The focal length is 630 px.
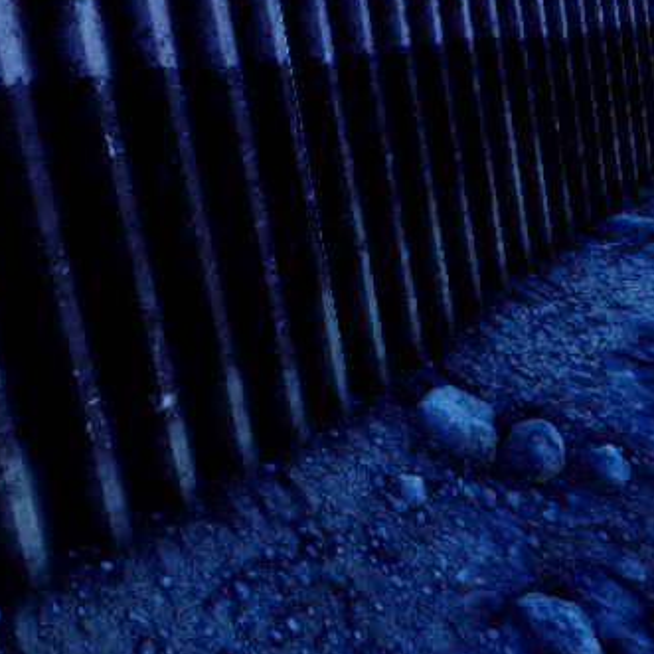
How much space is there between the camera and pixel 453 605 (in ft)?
14.2

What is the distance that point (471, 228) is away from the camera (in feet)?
20.5

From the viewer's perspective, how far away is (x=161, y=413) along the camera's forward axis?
156 inches

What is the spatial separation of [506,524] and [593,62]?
6.05m

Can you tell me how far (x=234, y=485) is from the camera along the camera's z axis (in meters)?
4.42

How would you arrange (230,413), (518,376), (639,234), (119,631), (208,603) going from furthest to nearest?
(639,234), (518,376), (230,413), (208,603), (119,631)

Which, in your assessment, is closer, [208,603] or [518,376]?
[208,603]

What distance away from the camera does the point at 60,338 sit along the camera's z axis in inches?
135

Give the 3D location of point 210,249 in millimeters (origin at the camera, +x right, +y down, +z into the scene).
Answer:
(-783, -522, 4069)

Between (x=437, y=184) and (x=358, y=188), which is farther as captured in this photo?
(x=437, y=184)

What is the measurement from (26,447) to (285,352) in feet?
6.21

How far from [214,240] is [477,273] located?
3077mm

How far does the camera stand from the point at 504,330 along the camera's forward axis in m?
6.29

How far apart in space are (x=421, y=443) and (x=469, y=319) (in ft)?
5.38

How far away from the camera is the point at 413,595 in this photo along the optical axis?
4293 millimetres

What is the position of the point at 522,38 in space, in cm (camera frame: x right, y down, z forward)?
(203, -309, 669)

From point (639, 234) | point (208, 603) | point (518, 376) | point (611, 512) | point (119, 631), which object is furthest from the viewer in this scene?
point (639, 234)

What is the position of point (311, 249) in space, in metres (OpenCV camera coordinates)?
(-0.14, -0.60, 4.75)

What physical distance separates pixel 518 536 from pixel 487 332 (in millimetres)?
1998

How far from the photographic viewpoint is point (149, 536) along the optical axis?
395 cm

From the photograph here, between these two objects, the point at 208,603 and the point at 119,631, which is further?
the point at 208,603

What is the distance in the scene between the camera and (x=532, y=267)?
7.11 m

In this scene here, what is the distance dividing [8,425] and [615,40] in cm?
855
